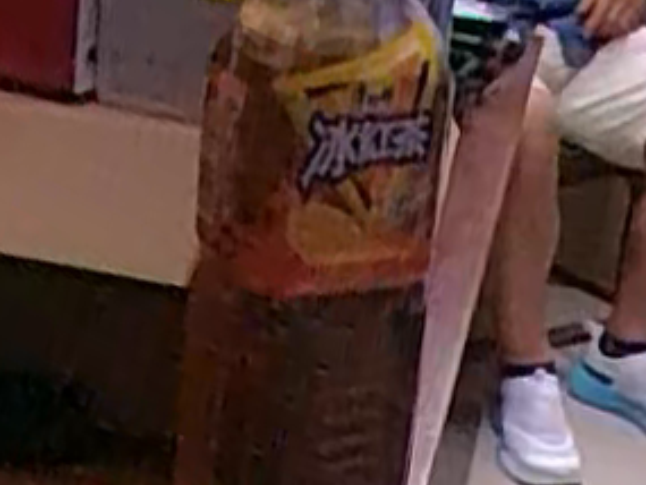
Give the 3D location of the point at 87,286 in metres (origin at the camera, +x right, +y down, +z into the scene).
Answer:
(-0.119, 0.022, 0.741)

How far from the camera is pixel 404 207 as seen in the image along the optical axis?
2.088 ft

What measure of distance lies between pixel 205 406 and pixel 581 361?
2.030 meters

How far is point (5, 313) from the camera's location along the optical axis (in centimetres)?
80.2

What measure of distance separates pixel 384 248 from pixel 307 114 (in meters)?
0.070

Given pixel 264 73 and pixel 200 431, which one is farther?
pixel 200 431

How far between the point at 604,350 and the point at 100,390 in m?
1.996

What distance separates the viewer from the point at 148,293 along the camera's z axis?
721mm

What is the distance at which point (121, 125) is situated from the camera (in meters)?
0.755

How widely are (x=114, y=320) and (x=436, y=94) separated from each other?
8.90 inches

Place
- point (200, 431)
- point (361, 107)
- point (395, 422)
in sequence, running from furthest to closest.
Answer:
point (200, 431), point (395, 422), point (361, 107)

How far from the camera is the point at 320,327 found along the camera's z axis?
0.653 m

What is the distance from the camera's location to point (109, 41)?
29.88 inches

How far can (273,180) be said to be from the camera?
2.012 ft

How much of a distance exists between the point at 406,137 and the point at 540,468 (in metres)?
1.829

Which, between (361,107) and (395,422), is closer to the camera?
(361,107)

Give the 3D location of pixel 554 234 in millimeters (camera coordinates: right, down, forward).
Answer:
(447, -15, 2836)

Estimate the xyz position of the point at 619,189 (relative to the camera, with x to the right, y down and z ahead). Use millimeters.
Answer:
(509, -91, 2514)

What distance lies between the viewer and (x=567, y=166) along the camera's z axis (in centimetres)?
261.7

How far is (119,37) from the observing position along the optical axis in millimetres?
758

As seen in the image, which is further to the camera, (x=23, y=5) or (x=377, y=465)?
(x=23, y=5)

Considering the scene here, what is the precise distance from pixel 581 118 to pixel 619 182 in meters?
0.129

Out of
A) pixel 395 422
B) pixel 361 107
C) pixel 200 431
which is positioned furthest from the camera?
pixel 200 431
